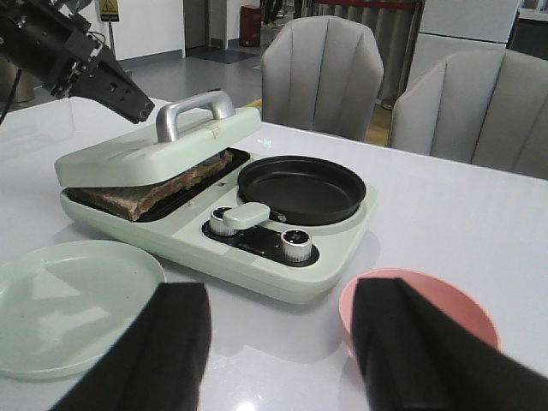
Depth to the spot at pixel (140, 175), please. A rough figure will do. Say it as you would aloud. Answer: four hundred twenty-nine millimetres
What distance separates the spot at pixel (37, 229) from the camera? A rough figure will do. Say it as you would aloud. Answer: five hundred forty-seven millimetres
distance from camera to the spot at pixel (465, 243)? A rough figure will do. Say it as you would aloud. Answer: five hundred eighty-one millimetres
